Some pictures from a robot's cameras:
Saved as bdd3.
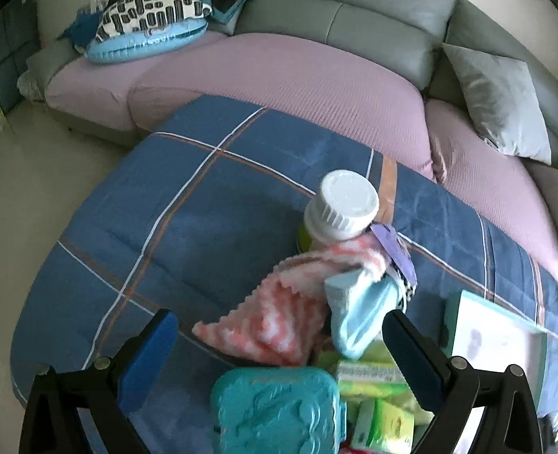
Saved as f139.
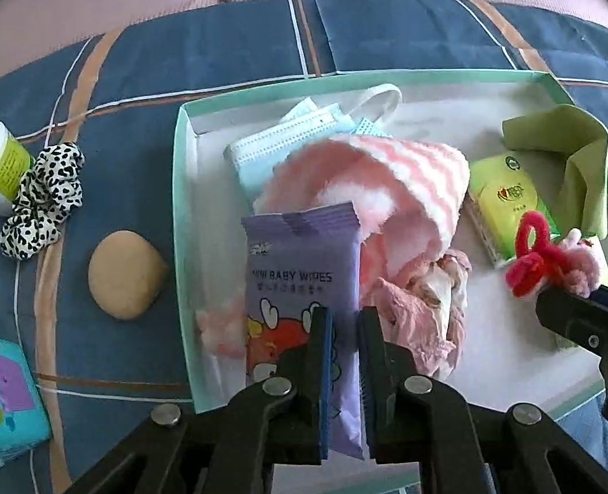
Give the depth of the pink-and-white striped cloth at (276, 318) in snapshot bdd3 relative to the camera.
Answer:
Roughly 6.7 inches
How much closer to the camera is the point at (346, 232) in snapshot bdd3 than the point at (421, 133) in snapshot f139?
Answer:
1.5 inches
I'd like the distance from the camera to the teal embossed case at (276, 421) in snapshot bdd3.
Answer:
Roughly 4.2 inches
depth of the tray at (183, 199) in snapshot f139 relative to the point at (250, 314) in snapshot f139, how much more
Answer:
Roughly 2.4 inches
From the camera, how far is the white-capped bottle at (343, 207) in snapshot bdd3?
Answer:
Roughly 6.9 inches
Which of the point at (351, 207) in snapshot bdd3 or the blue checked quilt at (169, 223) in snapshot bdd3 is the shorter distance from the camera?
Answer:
The point at (351, 207) in snapshot bdd3
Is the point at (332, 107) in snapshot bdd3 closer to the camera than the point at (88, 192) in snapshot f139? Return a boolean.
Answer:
False
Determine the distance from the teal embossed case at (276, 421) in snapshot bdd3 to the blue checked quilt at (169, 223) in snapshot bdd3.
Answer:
Roughly 8.4 inches
